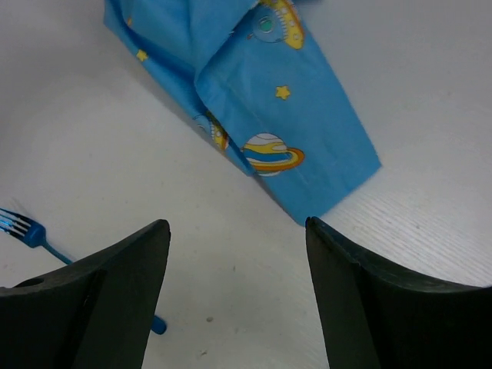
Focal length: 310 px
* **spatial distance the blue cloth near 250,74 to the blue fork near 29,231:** 26.4 cm
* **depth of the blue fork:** 29.9 cm
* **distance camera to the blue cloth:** 24.0 cm
